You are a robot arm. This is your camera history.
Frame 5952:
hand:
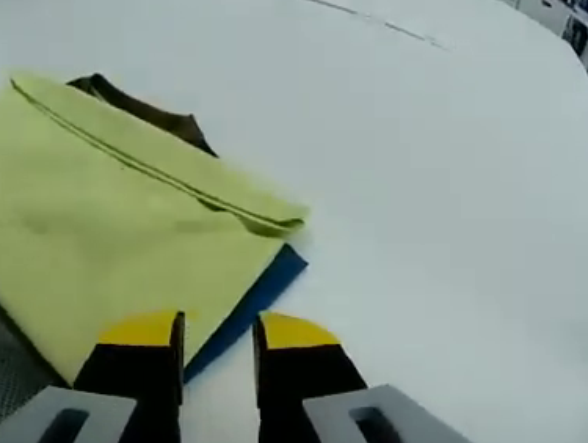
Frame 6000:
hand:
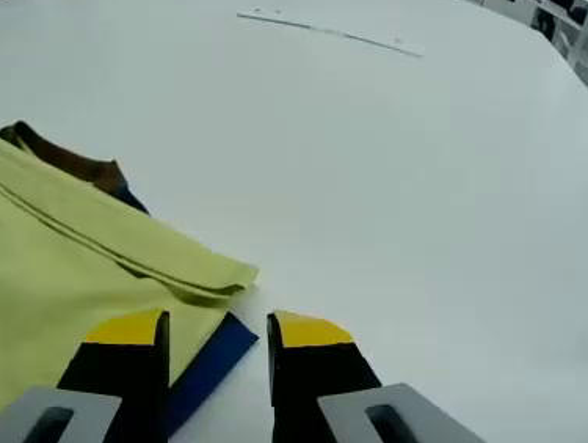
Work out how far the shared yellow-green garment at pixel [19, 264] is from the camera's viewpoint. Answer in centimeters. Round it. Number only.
15
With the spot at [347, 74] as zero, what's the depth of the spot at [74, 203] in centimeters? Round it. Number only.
-16
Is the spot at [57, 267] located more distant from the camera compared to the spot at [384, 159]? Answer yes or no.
No
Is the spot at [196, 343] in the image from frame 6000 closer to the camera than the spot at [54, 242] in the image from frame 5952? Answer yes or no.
Yes
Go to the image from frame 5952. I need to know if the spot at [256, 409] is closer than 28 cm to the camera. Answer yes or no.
Yes
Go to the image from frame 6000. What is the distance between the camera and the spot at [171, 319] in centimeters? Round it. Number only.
15
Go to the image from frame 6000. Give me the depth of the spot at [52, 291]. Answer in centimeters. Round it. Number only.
15
